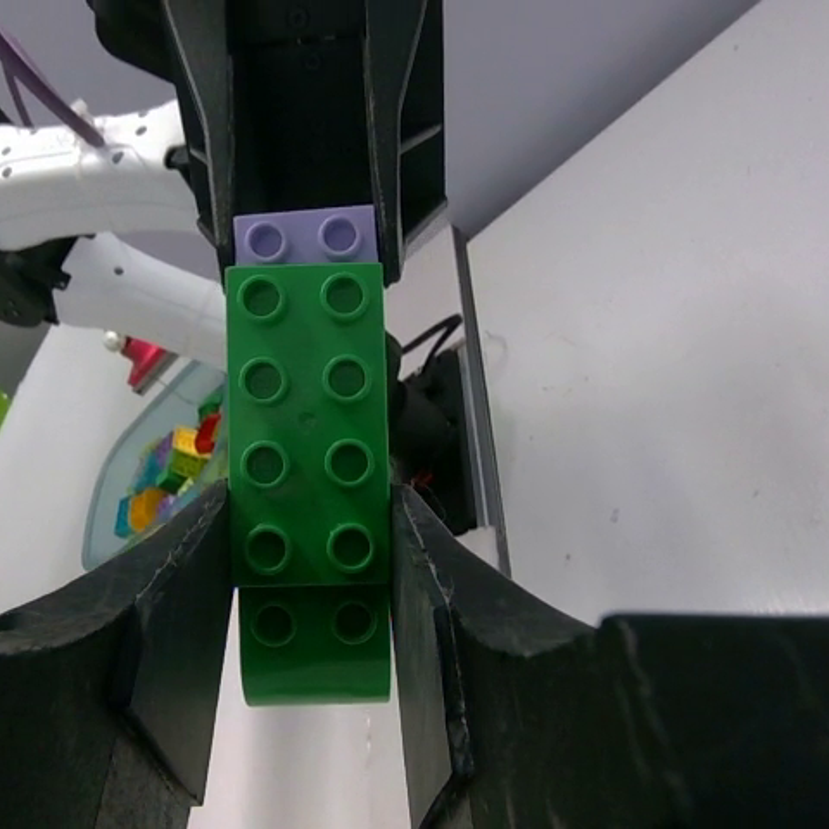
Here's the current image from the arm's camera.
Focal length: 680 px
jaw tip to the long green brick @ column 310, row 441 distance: 26 mm
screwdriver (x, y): Screwdriver not found
